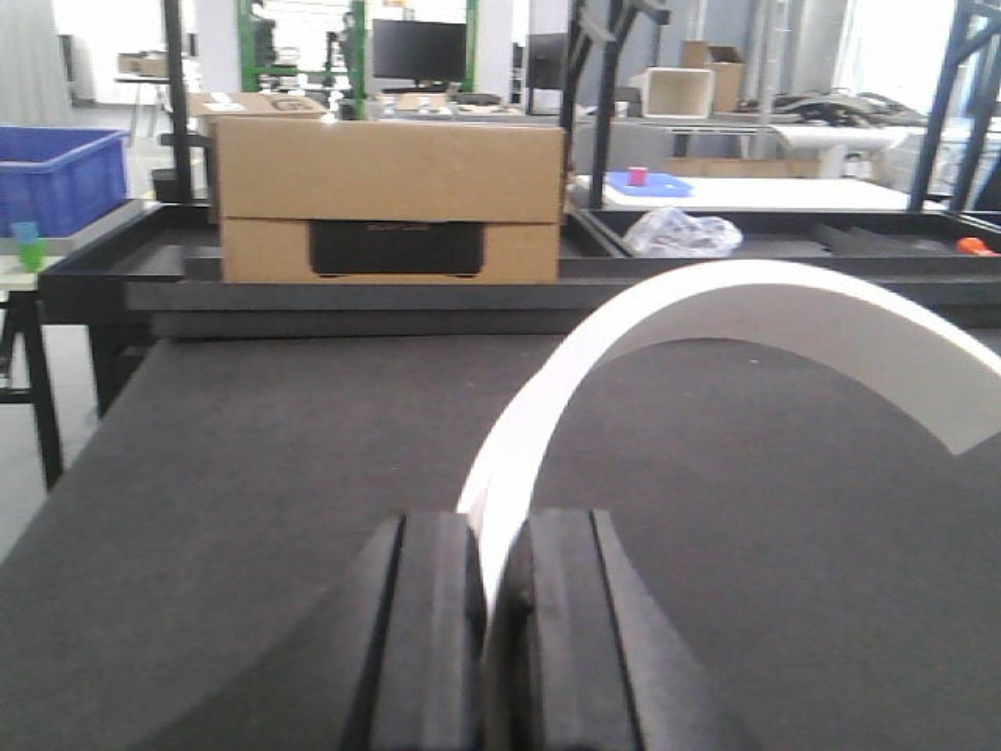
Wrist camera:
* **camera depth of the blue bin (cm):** 155.3
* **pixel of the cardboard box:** column 393, row 194
